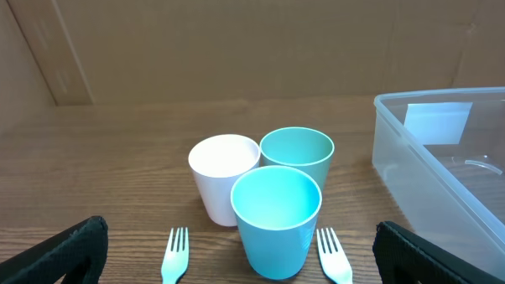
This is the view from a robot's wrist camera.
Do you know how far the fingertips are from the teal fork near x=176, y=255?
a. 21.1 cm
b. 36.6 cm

a. 21.1 cm

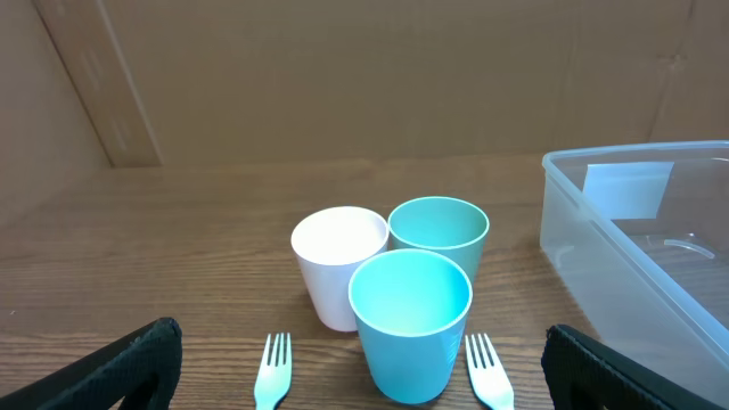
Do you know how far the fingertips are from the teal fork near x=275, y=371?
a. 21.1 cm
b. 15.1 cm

a. 21.1 cm

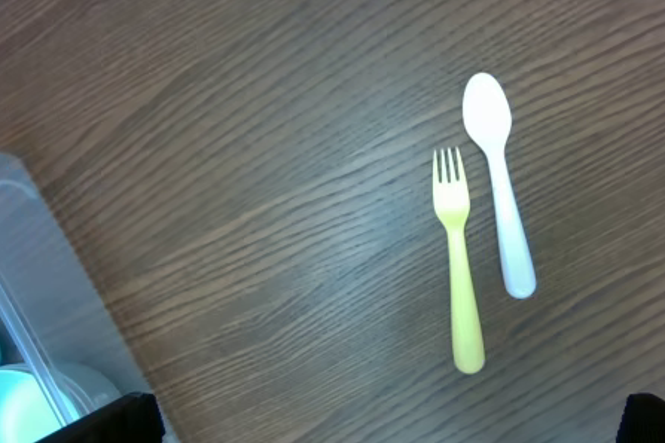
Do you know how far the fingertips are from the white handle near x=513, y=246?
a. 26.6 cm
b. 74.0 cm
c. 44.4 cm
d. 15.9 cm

a. 26.6 cm

